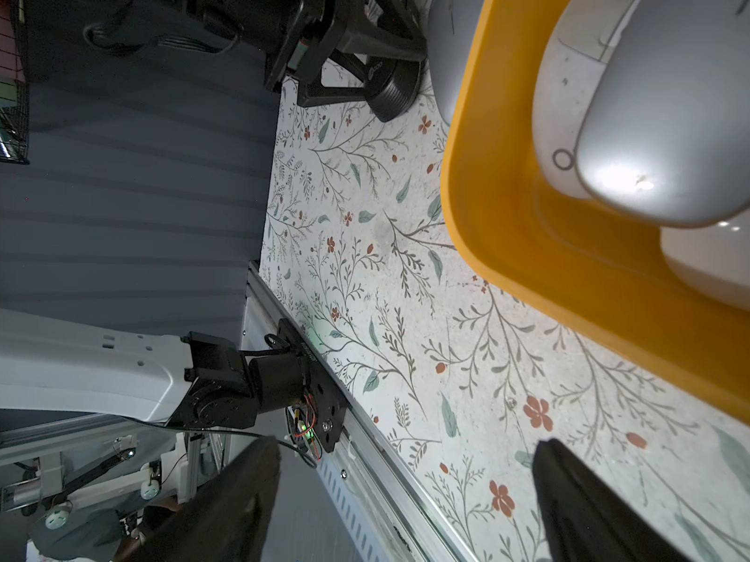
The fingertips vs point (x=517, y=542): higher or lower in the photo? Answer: In the photo, the fingertips appear higher than point (x=517, y=542).
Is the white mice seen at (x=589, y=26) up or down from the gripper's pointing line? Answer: Move the gripper up.
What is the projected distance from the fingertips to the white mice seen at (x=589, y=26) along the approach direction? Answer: 0.098 m or so.
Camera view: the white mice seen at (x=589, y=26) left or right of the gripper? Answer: That's right.
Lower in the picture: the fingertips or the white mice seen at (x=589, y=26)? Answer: In the picture, the fingertips appear lower than the white mice seen at (x=589, y=26).
